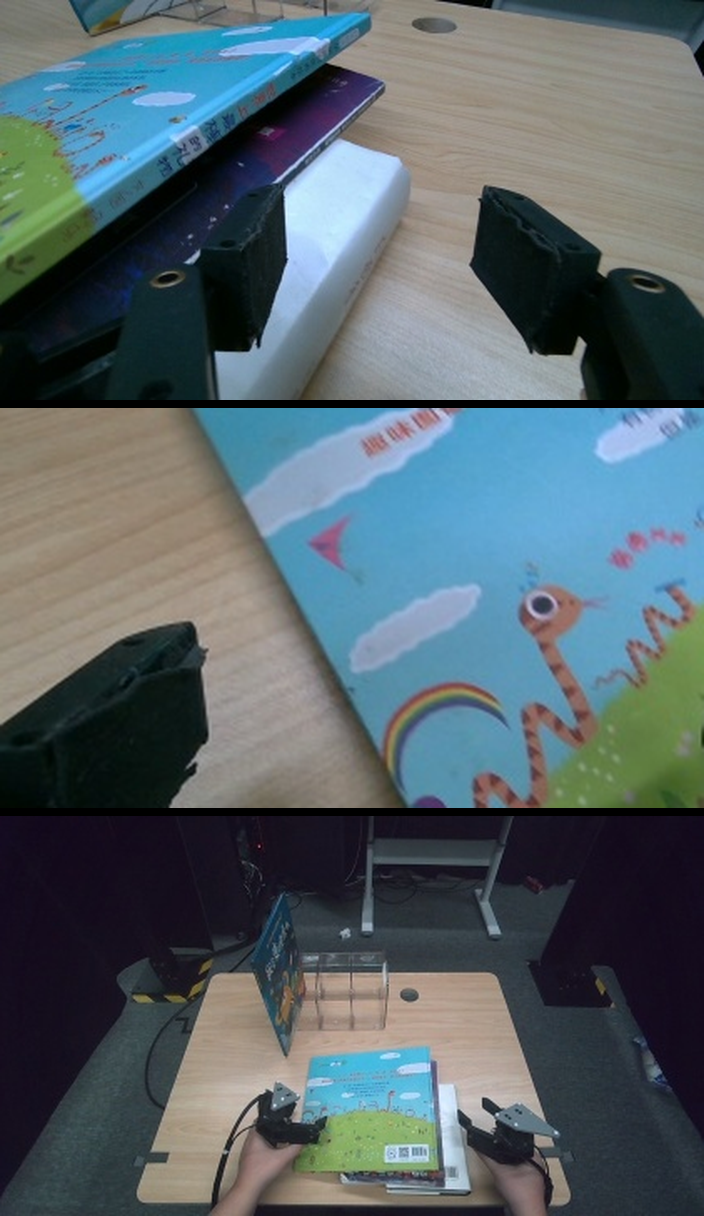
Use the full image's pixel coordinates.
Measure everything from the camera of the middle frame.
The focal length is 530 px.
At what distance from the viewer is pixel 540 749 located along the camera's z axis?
0.335 ft

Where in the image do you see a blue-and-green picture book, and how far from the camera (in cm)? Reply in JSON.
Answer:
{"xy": [617, 505], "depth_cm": 12.0}

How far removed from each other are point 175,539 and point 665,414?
0.13 meters

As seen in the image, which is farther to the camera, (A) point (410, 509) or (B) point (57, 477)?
(B) point (57, 477)

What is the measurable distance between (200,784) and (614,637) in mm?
94

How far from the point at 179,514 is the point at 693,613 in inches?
5.24

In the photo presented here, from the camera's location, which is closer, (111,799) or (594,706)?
(111,799)

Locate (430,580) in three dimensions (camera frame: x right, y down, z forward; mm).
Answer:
(19, -6, 123)

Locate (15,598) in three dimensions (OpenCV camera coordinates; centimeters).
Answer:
(-8.4, -0.2, 14.2)

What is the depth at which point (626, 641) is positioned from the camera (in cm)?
10.7

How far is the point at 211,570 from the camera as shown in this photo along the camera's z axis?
14.5 cm

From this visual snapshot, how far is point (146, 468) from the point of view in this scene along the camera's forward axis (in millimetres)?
166

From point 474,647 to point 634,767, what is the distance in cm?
3.9

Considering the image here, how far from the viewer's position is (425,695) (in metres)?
0.11

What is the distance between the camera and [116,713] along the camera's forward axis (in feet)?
0.22

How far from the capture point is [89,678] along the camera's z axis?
0.07m

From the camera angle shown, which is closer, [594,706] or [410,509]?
[594,706]

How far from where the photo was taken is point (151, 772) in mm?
74
